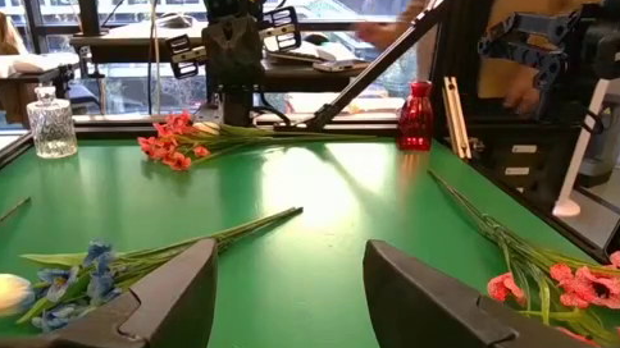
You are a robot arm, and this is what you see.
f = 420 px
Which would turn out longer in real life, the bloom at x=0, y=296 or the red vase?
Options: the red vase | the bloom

the red vase

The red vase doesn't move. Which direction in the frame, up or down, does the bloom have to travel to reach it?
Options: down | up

up

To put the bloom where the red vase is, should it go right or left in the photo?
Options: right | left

right

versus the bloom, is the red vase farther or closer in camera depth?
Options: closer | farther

farther

